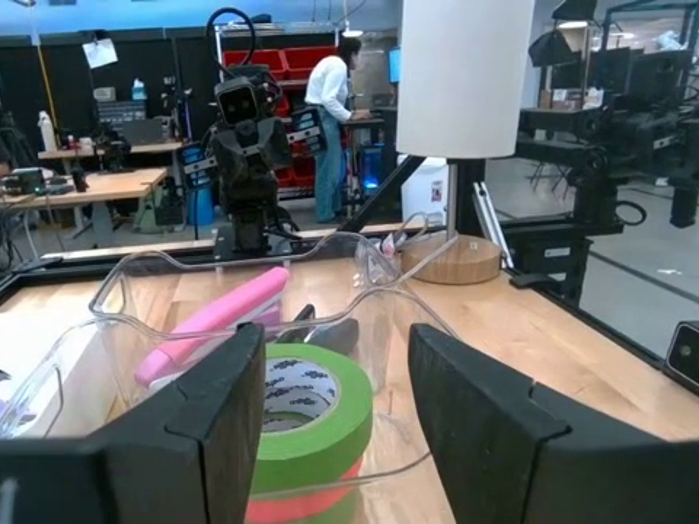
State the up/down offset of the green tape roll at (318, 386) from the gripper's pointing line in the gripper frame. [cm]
You need 12.3 cm down.

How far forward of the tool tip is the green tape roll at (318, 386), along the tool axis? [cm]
The green tape roll at (318, 386): 16.6 cm.

